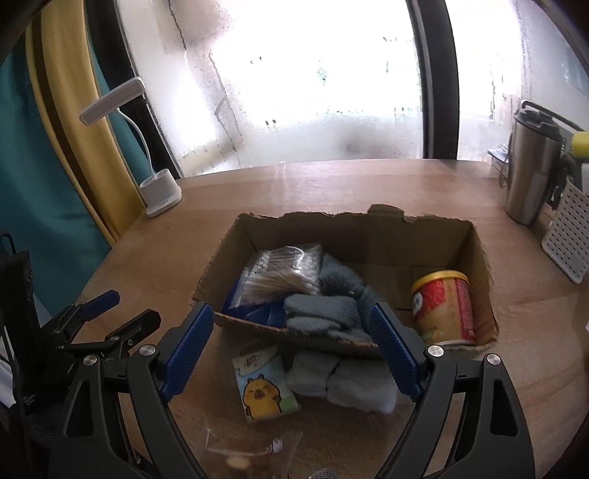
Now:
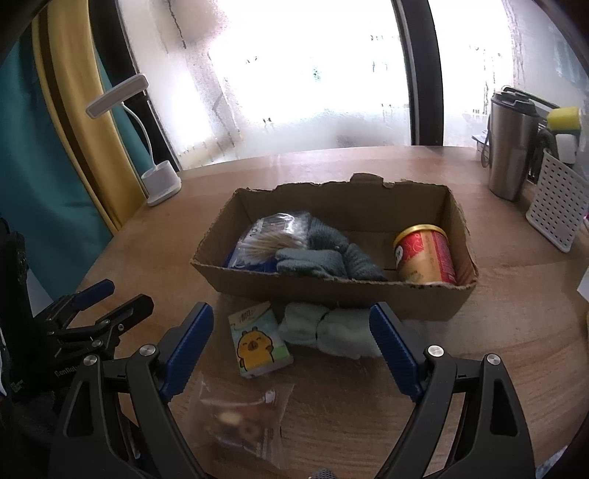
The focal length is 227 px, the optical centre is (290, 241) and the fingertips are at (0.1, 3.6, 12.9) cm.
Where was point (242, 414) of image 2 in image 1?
[249, 460]
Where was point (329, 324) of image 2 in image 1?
[341, 379]
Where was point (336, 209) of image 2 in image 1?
[349, 241]
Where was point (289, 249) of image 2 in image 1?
[299, 297]
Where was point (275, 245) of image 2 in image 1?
[283, 285]
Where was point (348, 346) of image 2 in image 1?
[358, 400]
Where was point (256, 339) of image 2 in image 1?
[262, 387]
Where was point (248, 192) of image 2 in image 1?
[252, 218]
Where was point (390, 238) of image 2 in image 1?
[405, 273]
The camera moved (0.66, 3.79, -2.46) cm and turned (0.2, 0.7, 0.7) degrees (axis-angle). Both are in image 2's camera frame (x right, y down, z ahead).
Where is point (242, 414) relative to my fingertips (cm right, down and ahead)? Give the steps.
Same point in image 1: (249, 460)
Lens distortion: too large to triangulate
Depth: about 15.5 cm
Right of the camera: about -4.3 cm
Down from the camera: about 15.3 cm
Offset = (right, down, depth) - fingertips = (-4.3, 15.3, 15.5) - (0.1, 3.6, 12.9) = (-4.4, 11.7, 2.6) cm
Would closing now pinch that exact spot? no
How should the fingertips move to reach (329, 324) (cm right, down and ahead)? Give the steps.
Same point in image 1: (341, 379)
Lens distortion: too large to triangulate
Depth: about 16.9 cm
Right of the camera: about 3.1 cm
Down from the camera: about 6.5 cm
Offset = (right, down, depth) - fingertips = (3.1, 6.5, 16.9) - (0.1, 3.6, 12.9) = (3.0, 2.9, 4.0) cm
Would closing now pinch that exact spot? no
